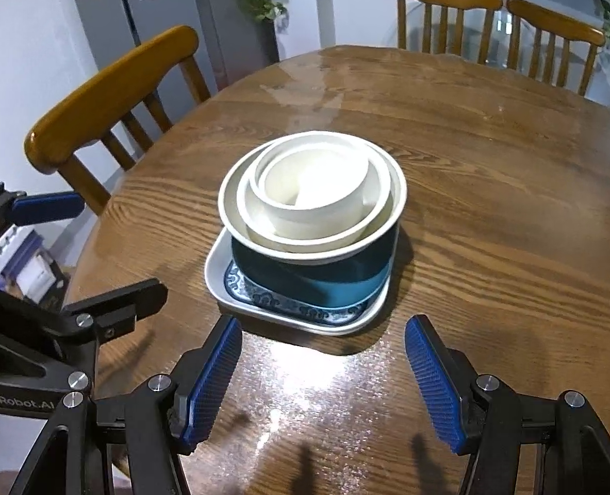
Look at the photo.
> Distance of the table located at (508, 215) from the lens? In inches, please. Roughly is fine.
11 in
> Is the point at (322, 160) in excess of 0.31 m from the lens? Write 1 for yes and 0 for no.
0
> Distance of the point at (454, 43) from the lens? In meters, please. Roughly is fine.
0.96 m
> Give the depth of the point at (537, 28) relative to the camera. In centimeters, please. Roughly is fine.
74 cm
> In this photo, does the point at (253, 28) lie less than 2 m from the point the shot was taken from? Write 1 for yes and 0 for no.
1
